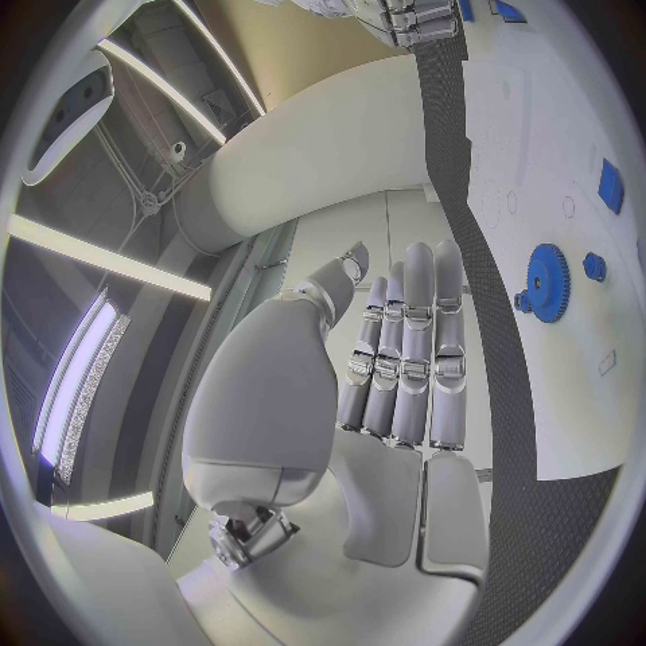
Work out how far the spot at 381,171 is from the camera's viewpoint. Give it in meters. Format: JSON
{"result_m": 1.02}
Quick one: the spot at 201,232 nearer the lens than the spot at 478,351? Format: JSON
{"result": false}
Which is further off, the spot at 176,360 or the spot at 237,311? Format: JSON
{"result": "spot at 237,311"}
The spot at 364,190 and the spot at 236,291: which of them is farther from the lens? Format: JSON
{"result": "spot at 236,291"}
